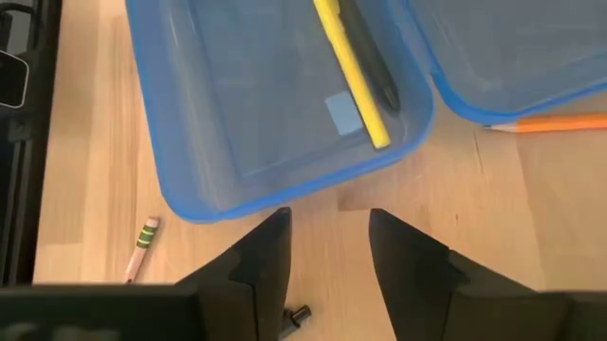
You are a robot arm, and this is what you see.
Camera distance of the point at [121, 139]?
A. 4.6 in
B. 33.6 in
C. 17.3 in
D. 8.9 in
D
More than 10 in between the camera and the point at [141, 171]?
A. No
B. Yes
A
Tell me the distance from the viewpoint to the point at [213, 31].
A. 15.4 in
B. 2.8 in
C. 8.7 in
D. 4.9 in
C
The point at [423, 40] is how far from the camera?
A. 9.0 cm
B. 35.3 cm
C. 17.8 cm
C
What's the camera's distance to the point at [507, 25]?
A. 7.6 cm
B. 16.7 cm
B
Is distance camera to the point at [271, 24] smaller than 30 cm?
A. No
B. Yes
B
